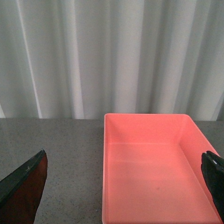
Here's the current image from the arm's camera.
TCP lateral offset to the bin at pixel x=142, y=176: right by 85mm
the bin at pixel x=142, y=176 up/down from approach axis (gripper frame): down by 299mm
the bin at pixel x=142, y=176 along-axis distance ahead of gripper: 248mm
